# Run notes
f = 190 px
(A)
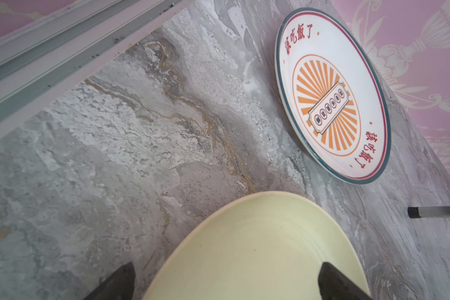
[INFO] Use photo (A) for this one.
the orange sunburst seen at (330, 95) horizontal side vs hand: right
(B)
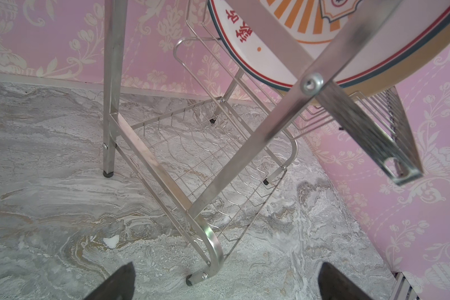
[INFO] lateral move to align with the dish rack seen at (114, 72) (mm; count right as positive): -117
